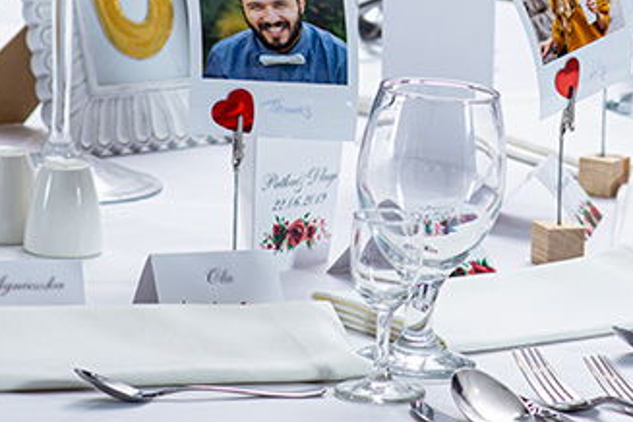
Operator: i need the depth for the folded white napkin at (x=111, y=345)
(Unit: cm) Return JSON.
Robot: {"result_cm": 154}
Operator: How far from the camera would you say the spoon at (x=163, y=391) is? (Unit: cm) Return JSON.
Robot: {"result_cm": 149}
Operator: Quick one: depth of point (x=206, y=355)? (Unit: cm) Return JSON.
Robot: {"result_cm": 154}
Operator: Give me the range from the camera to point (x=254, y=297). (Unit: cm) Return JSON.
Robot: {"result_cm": 165}
